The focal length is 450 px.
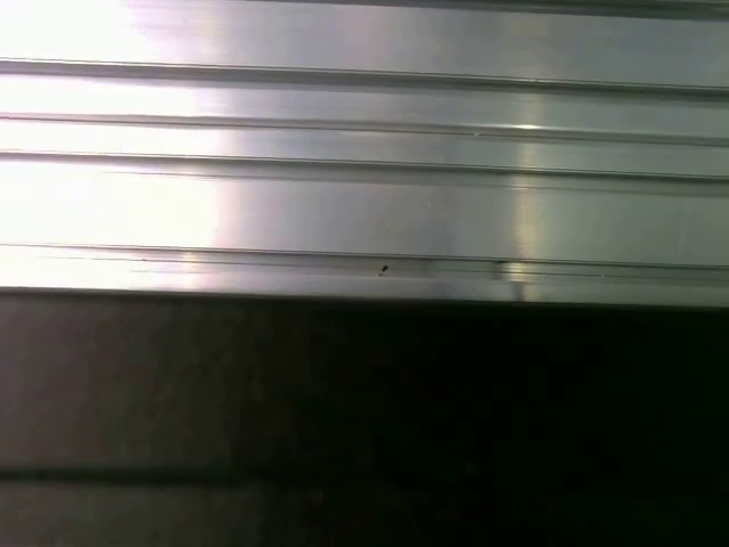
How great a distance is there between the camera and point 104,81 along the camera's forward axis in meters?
0.187

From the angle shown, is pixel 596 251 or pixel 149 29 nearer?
pixel 149 29

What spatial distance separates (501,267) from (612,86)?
0.089m

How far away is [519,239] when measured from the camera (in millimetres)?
208

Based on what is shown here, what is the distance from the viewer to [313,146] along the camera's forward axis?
0.196 metres

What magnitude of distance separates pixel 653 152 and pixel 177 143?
211mm

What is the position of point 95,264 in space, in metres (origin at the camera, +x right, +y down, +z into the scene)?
(-0.119, -0.007, 0.199)

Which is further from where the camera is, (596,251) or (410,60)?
(596,251)

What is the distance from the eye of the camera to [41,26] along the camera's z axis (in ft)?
0.611

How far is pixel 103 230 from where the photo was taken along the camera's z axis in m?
0.197

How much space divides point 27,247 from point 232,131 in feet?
0.347

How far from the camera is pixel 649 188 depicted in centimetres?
20.7

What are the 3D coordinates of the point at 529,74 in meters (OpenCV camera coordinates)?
(0.070, -0.086, 0.188)

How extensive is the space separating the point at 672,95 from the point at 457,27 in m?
0.098

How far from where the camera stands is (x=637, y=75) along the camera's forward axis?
0.189 m

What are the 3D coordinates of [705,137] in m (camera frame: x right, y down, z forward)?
(0.152, -0.063, 0.198)

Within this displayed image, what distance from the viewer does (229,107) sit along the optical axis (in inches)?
7.46

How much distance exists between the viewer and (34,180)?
0.194m

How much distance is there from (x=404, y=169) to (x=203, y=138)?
0.089m

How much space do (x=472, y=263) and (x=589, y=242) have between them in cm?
5.6
